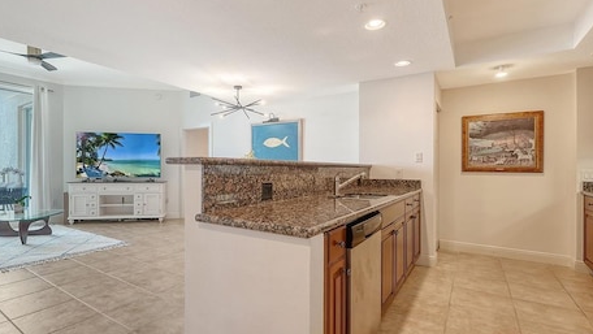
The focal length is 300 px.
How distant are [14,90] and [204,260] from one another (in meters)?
6.46

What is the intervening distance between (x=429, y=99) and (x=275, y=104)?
3.06m

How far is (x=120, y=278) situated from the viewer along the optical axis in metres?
2.98

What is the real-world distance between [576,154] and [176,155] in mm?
6733

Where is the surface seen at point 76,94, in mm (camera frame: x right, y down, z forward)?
(-4735, -1557, 5980)

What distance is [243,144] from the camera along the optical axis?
6323 mm

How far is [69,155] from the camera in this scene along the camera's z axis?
5.95 metres

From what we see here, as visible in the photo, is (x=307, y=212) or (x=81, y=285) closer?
(x=307, y=212)

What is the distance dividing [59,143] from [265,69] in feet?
16.8

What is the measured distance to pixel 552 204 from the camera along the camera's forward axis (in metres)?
3.93

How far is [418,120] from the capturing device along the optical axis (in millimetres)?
3773

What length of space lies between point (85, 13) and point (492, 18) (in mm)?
3601

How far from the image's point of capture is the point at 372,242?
1.85 m

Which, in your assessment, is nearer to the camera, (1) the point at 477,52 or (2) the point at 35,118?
(1) the point at 477,52

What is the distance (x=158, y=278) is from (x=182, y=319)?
954 millimetres

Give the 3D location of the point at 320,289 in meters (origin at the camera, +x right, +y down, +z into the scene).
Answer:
(0.09, 0.52, 1.31)

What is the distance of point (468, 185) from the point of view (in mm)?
4308

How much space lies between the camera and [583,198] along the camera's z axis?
11.8ft

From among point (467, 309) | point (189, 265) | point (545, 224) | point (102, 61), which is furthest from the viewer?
point (545, 224)

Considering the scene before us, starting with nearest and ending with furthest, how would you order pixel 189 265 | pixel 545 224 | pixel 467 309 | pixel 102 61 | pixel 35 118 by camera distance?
pixel 189 265 < pixel 467 309 < pixel 102 61 < pixel 545 224 < pixel 35 118

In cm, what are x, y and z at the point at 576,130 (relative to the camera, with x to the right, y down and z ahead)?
(314, -42, 367)

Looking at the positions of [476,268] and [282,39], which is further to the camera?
[476,268]

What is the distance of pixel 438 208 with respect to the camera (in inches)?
175
